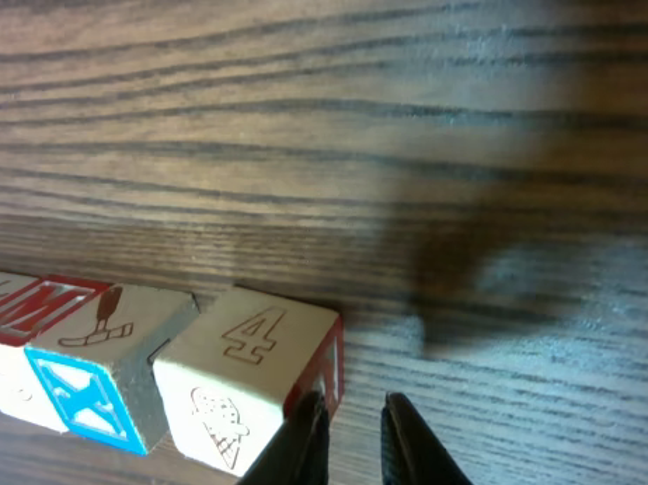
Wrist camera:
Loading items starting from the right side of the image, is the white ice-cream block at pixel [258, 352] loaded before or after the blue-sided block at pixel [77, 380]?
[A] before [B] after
[A]
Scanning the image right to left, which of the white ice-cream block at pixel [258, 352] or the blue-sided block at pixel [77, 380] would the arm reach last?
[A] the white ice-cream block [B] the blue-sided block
[B]
